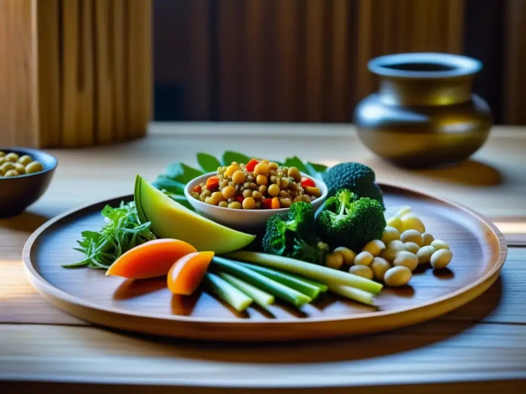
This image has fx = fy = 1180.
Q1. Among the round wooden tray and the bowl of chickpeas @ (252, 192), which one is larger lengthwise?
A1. round wooden tray

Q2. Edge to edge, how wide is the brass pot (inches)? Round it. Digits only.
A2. 5

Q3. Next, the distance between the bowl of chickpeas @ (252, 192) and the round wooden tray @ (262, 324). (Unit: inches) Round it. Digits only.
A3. 7

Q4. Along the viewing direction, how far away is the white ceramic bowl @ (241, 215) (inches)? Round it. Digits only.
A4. 35

